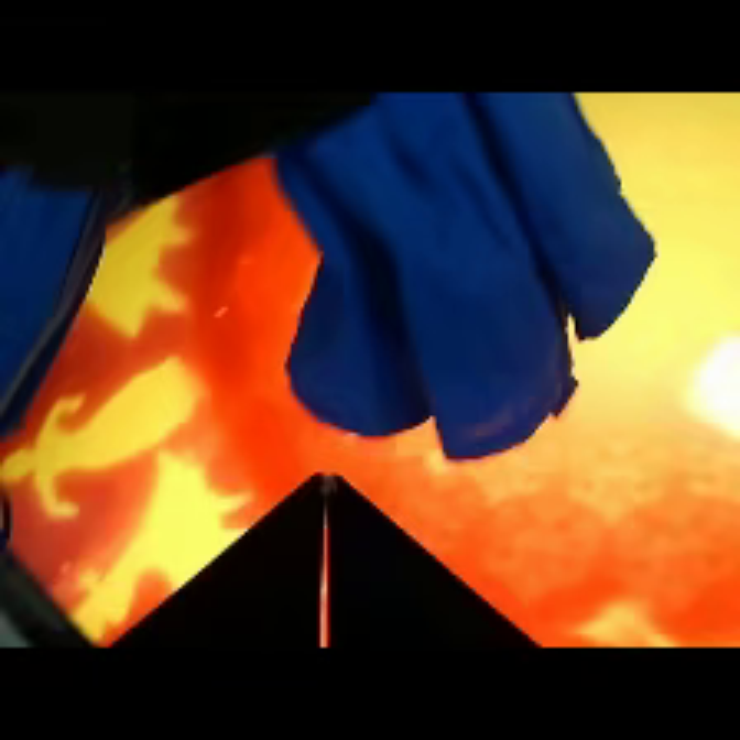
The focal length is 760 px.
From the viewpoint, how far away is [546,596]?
0.429 meters

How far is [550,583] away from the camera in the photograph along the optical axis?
43.0 centimetres

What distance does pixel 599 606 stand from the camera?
0.418 m

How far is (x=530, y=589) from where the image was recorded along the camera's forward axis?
433 mm

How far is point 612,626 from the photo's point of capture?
41.3 centimetres

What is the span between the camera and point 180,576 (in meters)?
0.510
